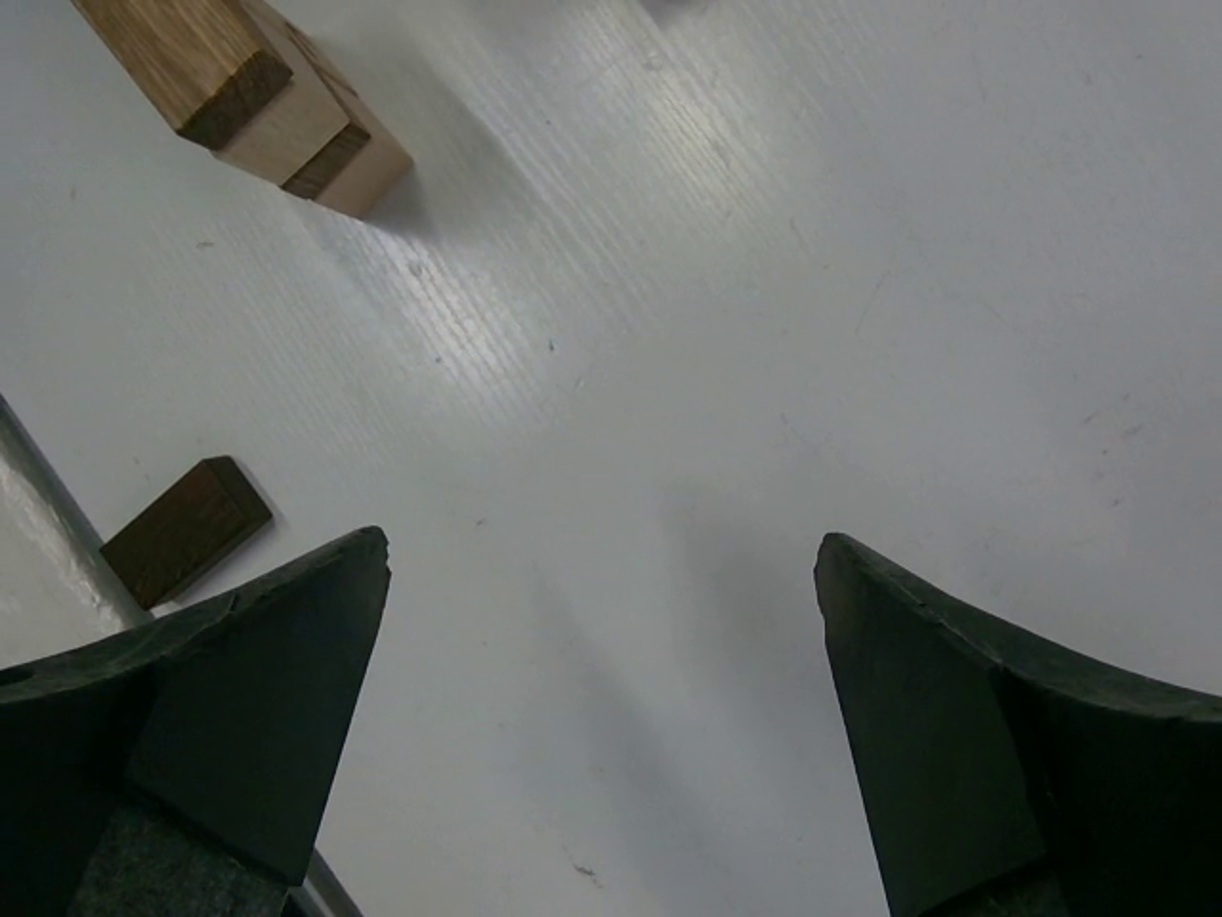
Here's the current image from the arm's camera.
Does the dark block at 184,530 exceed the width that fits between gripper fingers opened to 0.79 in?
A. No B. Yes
B. Yes
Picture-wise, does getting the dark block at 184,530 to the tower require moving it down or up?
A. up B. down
A. up
